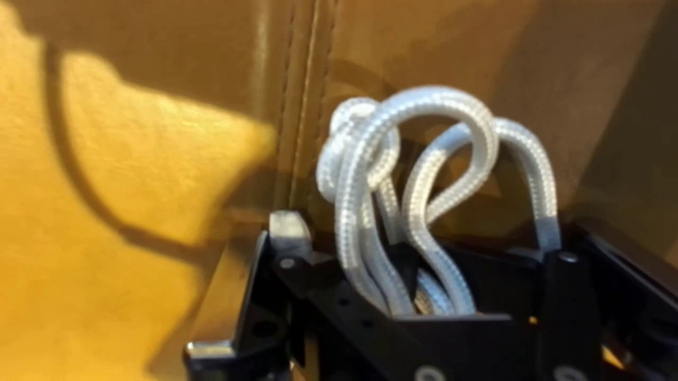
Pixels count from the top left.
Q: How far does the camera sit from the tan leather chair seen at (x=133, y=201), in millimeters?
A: 130 millimeters
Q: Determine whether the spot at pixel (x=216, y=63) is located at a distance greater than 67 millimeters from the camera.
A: Yes
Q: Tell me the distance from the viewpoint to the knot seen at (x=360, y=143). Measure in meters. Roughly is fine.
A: 0.11 meters
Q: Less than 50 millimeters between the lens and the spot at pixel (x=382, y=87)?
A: No
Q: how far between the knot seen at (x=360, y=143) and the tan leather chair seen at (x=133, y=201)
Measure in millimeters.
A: 79 millimeters
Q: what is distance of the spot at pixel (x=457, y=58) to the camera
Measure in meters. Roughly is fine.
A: 0.12 meters
